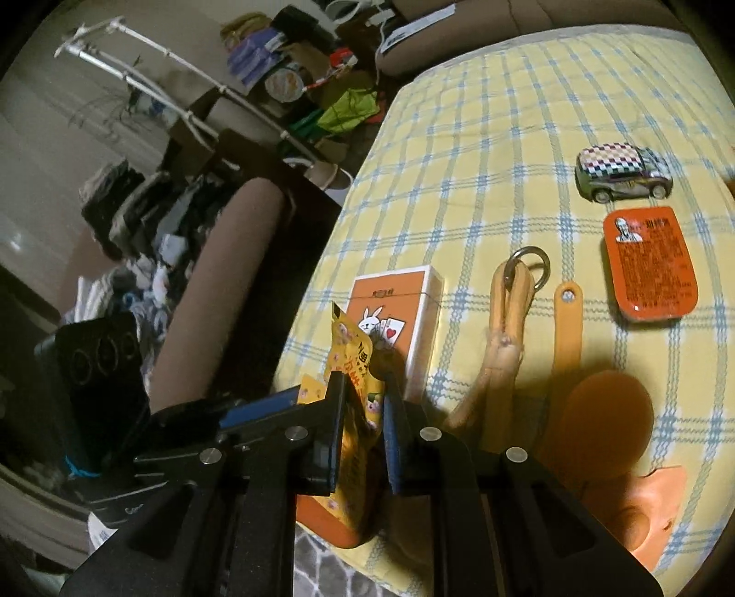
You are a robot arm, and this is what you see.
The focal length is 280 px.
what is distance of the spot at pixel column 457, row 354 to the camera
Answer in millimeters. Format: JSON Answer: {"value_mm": 134}
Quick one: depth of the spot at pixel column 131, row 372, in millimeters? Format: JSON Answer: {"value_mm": 137}
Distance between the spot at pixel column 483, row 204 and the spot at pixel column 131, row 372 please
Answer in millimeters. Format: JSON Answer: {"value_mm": 255}
